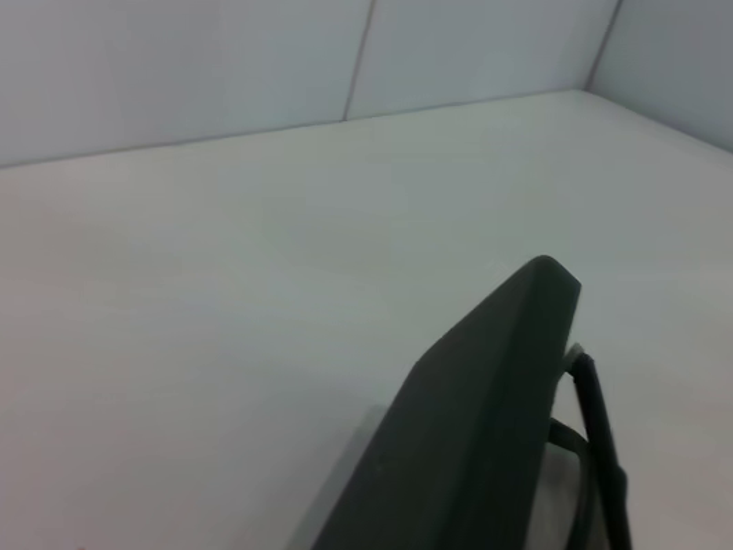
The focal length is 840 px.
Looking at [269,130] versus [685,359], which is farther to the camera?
[269,130]

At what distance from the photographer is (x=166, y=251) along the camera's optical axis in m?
0.361

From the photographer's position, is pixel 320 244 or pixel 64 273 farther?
pixel 320 244

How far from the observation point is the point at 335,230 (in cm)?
42.2

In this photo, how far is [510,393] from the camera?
0.616 ft

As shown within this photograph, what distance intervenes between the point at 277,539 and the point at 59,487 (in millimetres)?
62

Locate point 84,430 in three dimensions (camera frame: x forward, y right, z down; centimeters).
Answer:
(25.9, -8.6, 4.7)

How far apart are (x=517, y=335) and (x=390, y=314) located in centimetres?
15.9

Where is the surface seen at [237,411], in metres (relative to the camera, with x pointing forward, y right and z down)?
(0.285, -0.043, 0.046)

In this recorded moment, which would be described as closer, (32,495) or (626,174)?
(32,495)

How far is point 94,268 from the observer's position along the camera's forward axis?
13.21 inches

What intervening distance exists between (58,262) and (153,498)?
0.128 meters

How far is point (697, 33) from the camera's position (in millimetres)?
781

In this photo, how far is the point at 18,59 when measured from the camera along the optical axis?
0.359 meters

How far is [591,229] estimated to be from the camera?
52.1 cm

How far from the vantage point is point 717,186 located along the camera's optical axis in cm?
67.7

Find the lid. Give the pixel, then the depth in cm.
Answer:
(474, 466), 16.2 cm

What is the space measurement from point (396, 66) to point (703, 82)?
36.7 centimetres
